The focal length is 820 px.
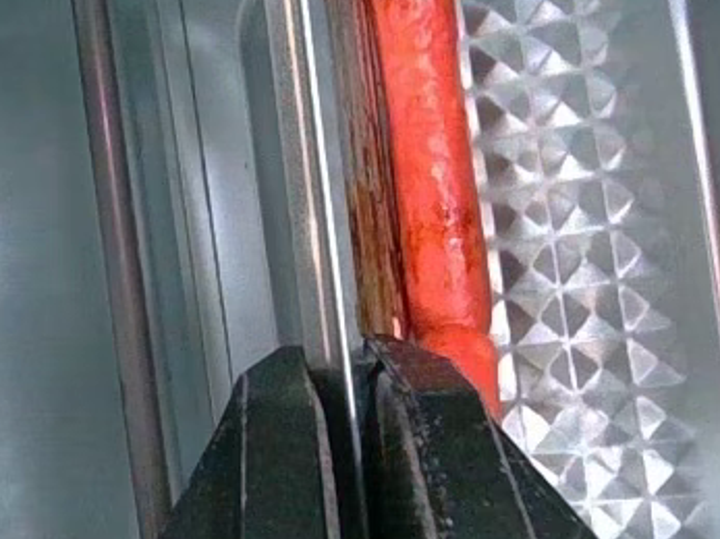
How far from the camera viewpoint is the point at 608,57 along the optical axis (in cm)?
24.6

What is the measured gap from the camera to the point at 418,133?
0.567 ft

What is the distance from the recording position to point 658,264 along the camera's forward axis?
24.4cm

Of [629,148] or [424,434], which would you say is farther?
[629,148]

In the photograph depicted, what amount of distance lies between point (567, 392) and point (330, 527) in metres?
0.186

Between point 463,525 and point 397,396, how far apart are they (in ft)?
0.048

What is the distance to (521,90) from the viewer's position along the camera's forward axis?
0.247 metres

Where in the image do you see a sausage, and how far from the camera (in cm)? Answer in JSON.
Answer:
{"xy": [426, 177], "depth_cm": 16.9}

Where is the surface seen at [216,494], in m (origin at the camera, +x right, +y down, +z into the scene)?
(-0.012, 0.019, 0.066)

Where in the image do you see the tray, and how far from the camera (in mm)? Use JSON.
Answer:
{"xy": [621, 220], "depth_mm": 253}

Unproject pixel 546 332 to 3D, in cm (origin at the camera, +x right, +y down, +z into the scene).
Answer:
(5.2, 1.8, 24.2)

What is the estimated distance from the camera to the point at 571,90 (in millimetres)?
248

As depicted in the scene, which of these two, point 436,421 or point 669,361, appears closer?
point 436,421

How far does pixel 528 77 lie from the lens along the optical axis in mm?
247

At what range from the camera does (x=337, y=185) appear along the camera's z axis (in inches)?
3.52

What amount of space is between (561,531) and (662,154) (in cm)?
19.9

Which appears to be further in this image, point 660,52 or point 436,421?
point 660,52

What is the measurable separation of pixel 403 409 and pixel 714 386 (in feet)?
0.626

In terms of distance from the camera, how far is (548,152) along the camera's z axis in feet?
0.849
